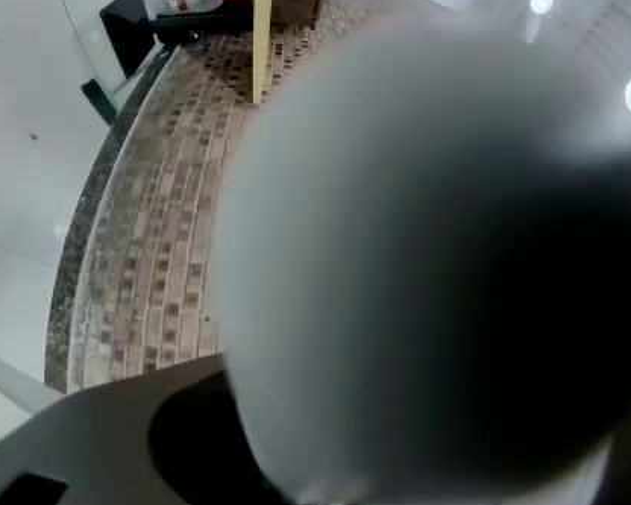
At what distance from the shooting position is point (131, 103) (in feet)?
2.577

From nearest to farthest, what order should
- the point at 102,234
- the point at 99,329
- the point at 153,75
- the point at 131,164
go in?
the point at 99,329, the point at 102,234, the point at 131,164, the point at 153,75

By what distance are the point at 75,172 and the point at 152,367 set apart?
0.807m

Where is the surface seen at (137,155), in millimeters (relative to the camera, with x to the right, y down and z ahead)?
(-753, -408, 747)

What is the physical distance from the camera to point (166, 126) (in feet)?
2.673

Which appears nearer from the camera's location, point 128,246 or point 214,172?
point 128,246

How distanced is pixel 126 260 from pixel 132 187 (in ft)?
0.994

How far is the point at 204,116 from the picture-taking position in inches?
34.36

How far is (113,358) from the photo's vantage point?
0.555m

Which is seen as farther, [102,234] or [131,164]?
[131,164]

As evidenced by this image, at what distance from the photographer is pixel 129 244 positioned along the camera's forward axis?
2.171 feet

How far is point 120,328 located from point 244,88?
1.218 metres

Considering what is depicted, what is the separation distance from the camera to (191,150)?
2.669 feet

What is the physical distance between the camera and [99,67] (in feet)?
1.711

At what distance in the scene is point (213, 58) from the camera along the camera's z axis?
1.003m

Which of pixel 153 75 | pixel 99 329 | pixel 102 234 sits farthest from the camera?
pixel 153 75

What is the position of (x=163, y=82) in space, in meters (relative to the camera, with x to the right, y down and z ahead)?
(-0.808, -0.921, 0.877)

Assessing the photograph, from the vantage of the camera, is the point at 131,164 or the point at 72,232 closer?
the point at 72,232

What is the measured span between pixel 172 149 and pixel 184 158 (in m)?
0.083

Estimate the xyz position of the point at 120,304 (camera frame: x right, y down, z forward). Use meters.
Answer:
(-0.648, 0.191, 0.607)

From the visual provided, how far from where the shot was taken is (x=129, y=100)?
0.786 metres

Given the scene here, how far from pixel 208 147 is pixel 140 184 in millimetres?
322

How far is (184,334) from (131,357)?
0.674 feet
